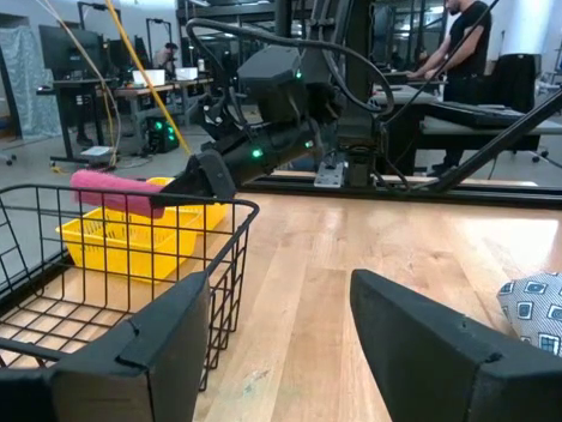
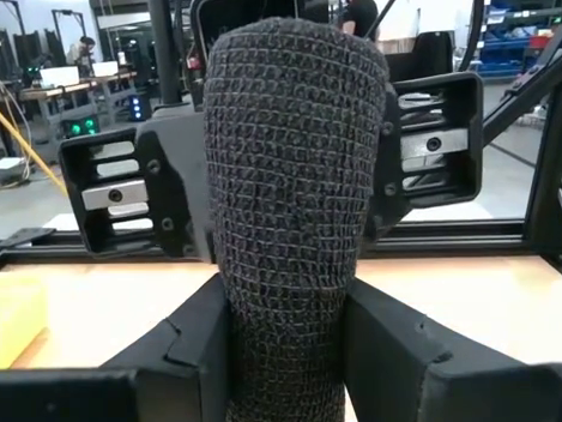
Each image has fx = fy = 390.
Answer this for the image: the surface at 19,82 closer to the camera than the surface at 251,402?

No.

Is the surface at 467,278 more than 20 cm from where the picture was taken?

Yes.

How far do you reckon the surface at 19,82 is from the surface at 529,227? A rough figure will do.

approx 482 cm

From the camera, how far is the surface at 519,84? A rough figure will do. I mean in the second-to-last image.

Depth: 373 cm.

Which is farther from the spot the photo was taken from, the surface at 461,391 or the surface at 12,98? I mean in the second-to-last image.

Looks like the surface at 12,98.

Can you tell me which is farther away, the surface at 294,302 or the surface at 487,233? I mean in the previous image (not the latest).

I'd go with the surface at 487,233.

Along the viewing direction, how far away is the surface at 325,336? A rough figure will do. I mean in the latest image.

I'd estimate 9 cm.

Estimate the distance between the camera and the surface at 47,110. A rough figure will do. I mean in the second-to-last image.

Roughly 507 cm.

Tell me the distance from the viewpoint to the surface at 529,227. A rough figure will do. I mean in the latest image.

That's 53 cm.

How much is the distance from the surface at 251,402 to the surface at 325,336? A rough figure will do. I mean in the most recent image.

It's about 2 cm.

